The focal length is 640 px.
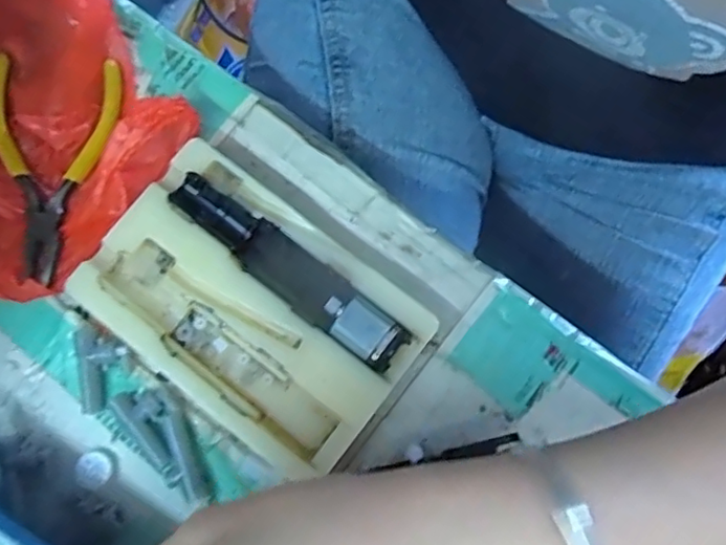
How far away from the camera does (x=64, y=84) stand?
0.957 feet

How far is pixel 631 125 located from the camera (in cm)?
40.8

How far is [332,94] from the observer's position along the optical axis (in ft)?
1.13

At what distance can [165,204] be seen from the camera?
10.82 inches

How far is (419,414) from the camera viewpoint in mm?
279

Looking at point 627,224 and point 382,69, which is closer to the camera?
point 382,69

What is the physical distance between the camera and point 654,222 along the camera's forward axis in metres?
0.39

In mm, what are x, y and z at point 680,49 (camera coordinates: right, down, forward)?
(113, -79, 235)

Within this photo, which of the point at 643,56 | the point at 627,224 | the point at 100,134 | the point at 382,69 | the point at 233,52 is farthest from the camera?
the point at 233,52

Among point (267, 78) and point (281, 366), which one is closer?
point (281, 366)

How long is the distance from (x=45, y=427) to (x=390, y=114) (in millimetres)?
230

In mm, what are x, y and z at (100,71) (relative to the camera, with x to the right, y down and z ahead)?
(-128, -98, 302)

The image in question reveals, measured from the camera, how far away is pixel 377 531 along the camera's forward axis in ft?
0.55

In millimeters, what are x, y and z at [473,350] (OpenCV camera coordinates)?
(48, 34, 284)

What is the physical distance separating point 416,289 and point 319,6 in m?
0.18

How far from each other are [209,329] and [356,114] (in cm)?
14.5

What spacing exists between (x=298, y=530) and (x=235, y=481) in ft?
0.36

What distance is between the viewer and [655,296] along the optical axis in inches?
15.84

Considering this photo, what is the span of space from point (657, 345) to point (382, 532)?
30.7 cm

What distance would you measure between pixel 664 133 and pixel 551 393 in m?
0.21

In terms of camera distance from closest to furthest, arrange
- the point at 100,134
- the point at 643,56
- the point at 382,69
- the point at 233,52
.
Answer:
the point at 643,56, the point at 100,134, the point at 382,69, the point at 233,52

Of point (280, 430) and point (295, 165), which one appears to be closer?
point (280, 430)

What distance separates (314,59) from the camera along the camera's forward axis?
0.35 meters
